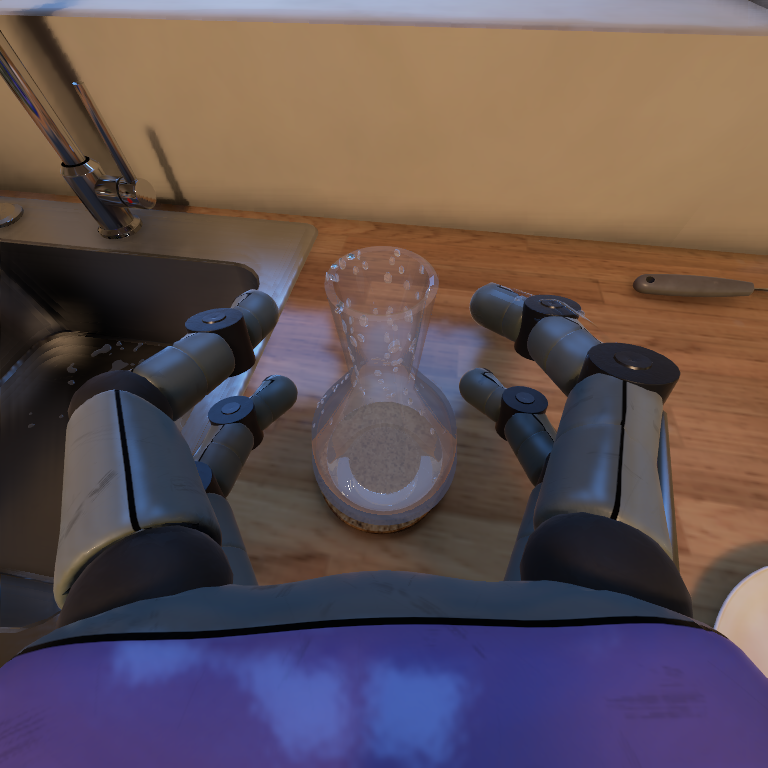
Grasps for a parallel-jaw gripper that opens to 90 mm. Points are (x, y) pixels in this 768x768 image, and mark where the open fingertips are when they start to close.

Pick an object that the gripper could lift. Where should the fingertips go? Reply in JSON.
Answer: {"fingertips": [[324, 309], [378, 331]]}

